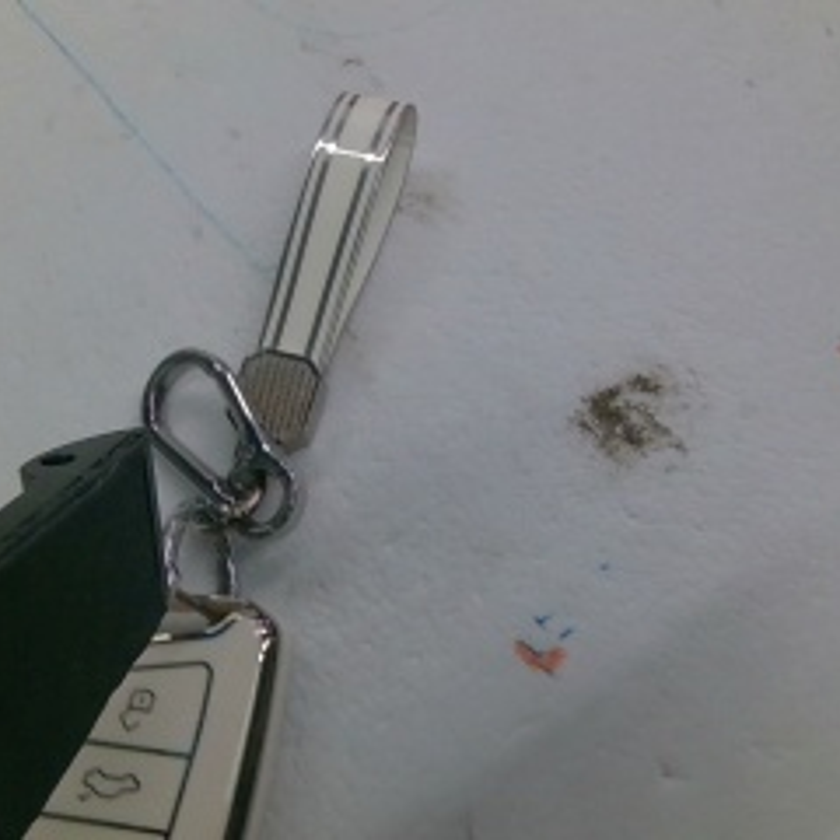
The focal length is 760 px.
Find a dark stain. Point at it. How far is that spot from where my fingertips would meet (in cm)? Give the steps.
Where the fingertips would meet: at (506, 470), depth ≈ 11.4 cm
Dark stain: at (617, 414), depth ≈ 16.2 cm
Forward = object depth − fingertip depth = 16.2 − 11.4 = 4.8 cm
Right of the fingertips ≈ 2.8 cm
Down from the fingertips ≈ -0.9 cm
Distance = √(forward² + right² + down²) = √(4.8² + 2.8² + (-0.9)²) = 5.6 cm
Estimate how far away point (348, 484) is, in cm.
15.1
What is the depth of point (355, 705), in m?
0.132
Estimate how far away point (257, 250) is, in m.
0.179
